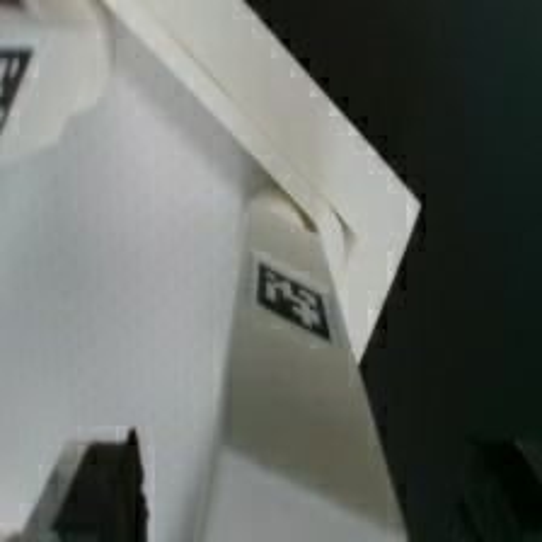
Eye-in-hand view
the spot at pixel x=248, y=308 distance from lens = 0.09 metres
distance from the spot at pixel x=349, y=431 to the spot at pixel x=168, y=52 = 0.11 metres
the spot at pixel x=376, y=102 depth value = 0.18 metres
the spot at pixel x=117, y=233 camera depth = 0.19 metres
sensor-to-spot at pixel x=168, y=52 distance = 0.15 metres
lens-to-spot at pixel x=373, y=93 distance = 0.18 metres
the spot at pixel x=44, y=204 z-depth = 0.18 metres
